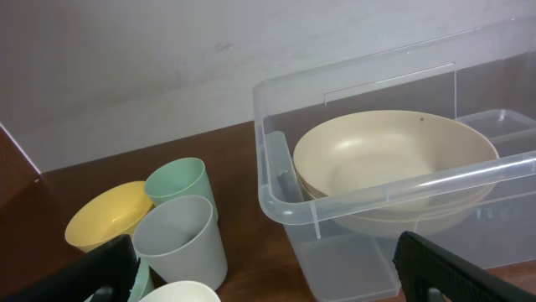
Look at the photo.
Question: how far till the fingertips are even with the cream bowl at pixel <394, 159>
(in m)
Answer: approximately 0.241 meters

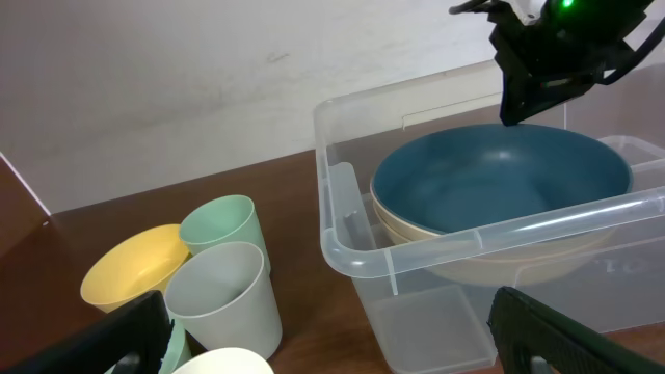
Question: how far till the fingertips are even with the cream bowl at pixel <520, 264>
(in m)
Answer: approximately 0.077 meters

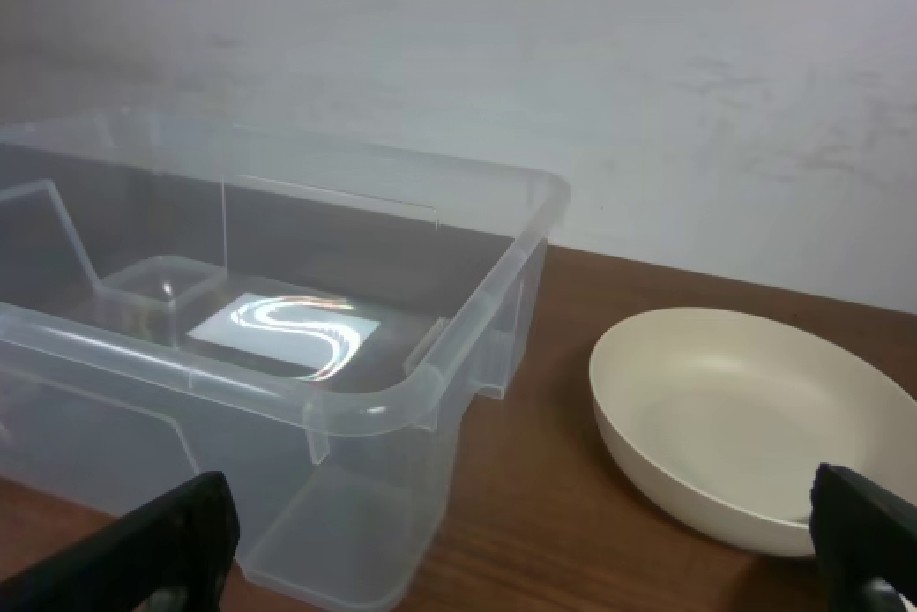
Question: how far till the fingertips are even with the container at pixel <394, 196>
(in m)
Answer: approximately 0.346 meters

